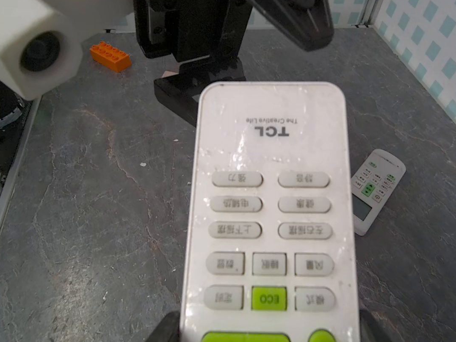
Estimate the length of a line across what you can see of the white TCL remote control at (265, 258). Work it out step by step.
Actual size ~ 5.4 cm
Edge pixels: (186, 258), (354, 258)
Apparent size = 354 - 186 = 168 px
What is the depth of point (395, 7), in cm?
70.8
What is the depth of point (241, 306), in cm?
8.7
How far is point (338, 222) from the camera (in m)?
0.094
